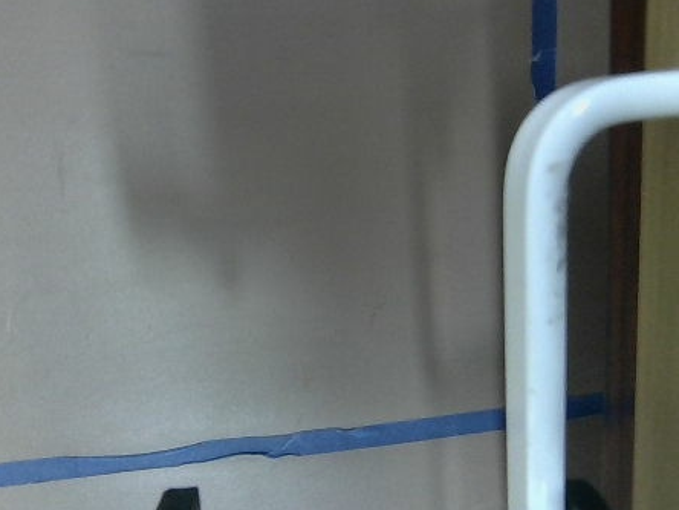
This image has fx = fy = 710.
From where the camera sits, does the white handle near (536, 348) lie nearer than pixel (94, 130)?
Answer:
yes
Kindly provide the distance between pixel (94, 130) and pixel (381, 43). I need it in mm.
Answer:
109
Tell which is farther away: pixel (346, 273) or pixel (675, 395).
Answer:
pixel (346, 273)
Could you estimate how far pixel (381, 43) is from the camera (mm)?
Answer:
263
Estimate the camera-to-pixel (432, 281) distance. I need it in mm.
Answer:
286
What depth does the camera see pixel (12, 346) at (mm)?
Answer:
264
